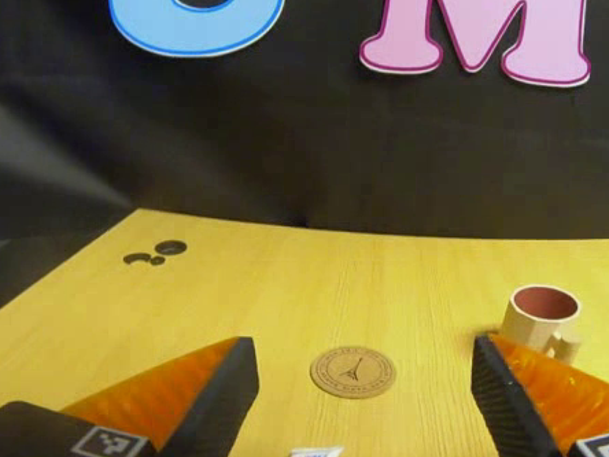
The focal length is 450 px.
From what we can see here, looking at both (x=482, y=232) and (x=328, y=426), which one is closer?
(x=328, y=426)

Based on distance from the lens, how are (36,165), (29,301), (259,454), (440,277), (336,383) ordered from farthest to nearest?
(36,165)
(440,277)
(29,301)
(336,383)
(259,454)

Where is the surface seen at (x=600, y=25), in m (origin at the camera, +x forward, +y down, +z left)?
(0.478, -0.330, -0.438)

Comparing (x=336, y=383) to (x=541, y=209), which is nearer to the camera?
(x=336, y=383)

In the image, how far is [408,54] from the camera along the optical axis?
0.564 meters

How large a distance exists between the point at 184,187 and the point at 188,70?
0.232m

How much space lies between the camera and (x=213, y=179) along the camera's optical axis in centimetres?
73.9

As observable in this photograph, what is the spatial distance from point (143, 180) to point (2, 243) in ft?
1.066

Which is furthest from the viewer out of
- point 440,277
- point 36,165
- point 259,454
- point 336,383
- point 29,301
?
point 36,165

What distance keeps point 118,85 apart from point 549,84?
69.7 centimetres

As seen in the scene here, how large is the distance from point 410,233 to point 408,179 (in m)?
0.119

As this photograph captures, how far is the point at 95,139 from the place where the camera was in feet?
2.348

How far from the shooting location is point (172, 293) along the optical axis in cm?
57.3

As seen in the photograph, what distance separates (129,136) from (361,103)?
15.94 inches

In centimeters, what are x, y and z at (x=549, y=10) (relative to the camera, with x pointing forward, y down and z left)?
(48.5, -34.8, -34.8)

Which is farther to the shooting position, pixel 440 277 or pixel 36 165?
pixel 36 165

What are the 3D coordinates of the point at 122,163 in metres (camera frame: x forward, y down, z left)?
(0.740, -0.117, 0.331)

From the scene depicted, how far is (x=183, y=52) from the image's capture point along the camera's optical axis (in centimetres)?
60.5

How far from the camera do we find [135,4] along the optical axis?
0.570 m

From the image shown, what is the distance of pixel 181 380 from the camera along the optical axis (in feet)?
0.423

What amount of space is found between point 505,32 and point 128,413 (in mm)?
651

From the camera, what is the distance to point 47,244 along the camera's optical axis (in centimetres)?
74.3

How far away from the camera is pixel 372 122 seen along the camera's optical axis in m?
0.637
